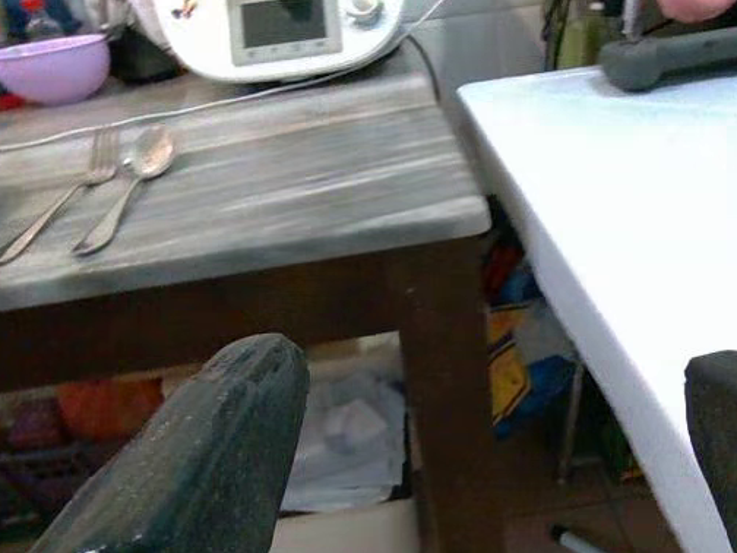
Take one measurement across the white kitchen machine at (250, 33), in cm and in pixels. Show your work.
Real span: about 25.8 cm
Edges: (163, 33), (397, 33)
Span in pixels = 397 - 163 = 234 px
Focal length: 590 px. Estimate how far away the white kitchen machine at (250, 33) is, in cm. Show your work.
Distance from the camera = focal length * real span / span in pixels = 590 * 25.8 / 234 = 65.1 cm
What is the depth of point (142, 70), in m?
0.794
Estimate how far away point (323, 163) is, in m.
0.440
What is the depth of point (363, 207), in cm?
36.2
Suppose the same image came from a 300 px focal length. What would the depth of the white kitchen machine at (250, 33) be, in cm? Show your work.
Distance from the camera = focal length * real span / span in pixels = 300 * 25.8 / 234 = 33.1 cm
